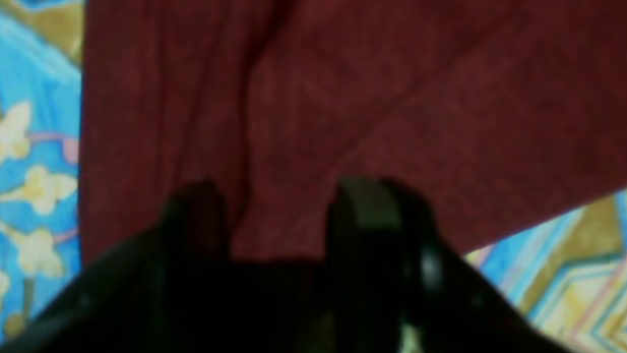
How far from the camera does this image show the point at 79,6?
14.7 centimetres

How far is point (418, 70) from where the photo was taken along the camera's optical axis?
0.141 metres

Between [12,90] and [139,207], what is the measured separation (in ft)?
0.155

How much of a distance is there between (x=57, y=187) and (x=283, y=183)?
0.061 m

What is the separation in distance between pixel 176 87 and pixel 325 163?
42mm

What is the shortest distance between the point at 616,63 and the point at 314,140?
0.243 ft

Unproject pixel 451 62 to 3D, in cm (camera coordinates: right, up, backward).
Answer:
(3.4, 2.7, -14.1)

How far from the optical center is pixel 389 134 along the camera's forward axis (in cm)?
14.0

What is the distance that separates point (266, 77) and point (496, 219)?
0.218 ft

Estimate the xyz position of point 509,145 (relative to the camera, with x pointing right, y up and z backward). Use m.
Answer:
(0.048, 0.007, -0.139)

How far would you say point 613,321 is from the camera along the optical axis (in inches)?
5.36

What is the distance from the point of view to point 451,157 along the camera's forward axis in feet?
0.456

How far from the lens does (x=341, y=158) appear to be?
0.139m

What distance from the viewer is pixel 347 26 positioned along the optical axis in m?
0.141

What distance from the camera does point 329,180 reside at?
138 millimetres

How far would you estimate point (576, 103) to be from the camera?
139 mm

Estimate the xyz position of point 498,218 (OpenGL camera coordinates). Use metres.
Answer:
(0.046, -0.011, -0.138)

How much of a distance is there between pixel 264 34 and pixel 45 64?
0.059m
